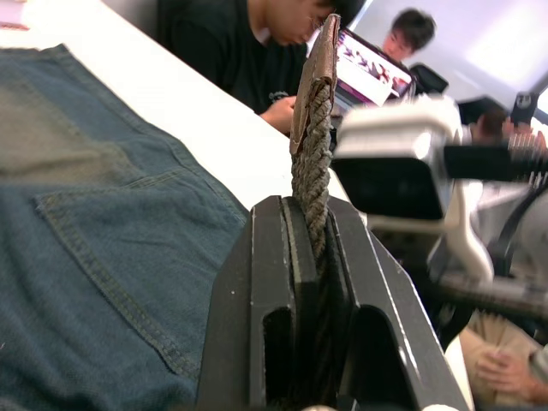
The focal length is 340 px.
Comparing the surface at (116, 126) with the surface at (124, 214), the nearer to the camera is the surface at (124, 214).
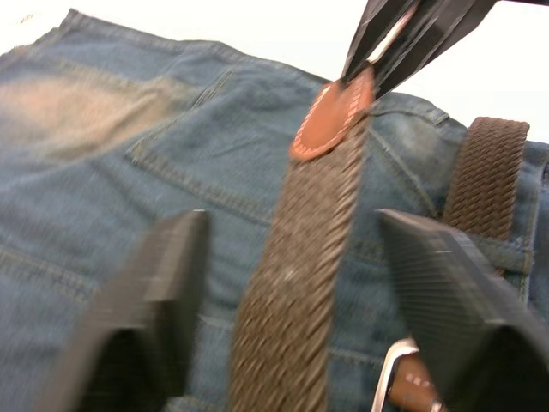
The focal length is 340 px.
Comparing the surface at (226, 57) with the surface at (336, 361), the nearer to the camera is the surface at (336, 361).
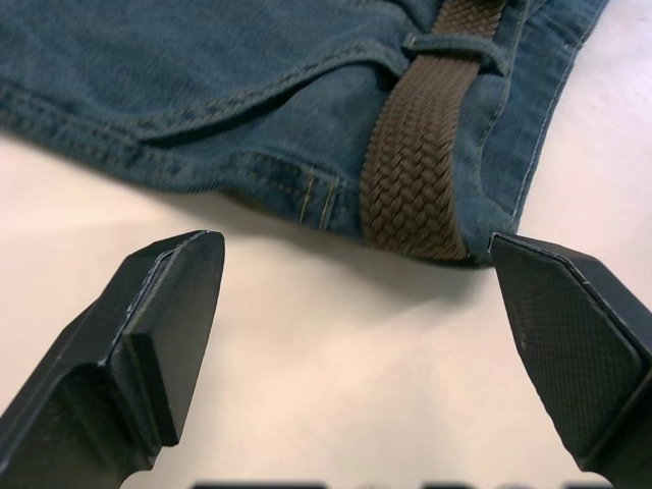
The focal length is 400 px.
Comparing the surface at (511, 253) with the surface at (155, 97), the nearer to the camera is the surface at (511, 253).
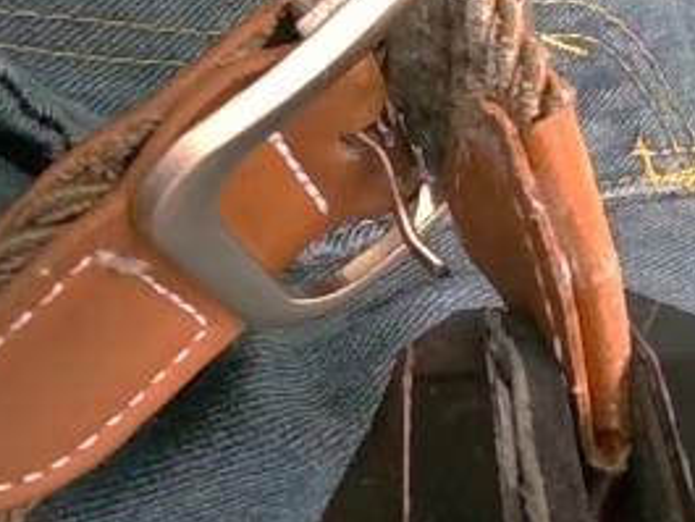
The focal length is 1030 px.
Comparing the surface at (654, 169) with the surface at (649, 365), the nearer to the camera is the surface at (649, 365).
